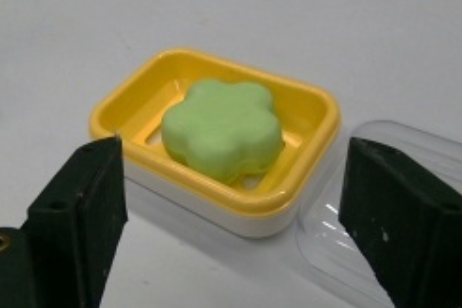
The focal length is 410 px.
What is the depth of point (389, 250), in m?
0.080
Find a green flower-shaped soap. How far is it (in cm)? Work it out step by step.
Location: (224, 126)
Edge pixels: (180, 103), (279, 153)
Size in pixels = sqrt((279 - 180)^2 + (153 - 103)^2) = 111 px
Physical size ≈ 5.9 cm
Depth = focal length * physical size / size in pixels = 410 * 5.9 / 111 = 21.8 cm
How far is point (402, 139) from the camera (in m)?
0.245
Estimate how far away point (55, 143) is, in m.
0.282
